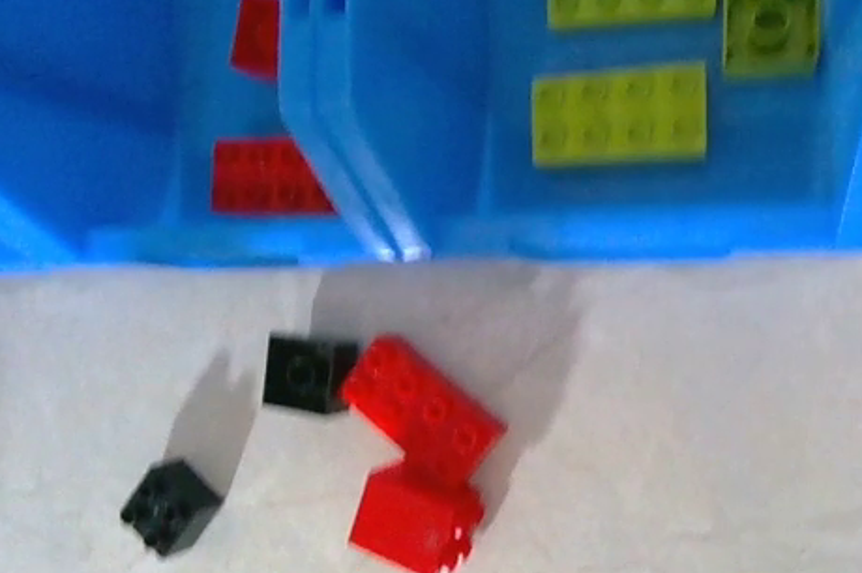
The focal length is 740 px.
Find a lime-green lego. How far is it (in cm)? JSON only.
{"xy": [638, 115], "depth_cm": 26.8}
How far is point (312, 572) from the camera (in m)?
0.33
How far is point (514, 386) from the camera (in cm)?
30.4
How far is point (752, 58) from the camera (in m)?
0.26
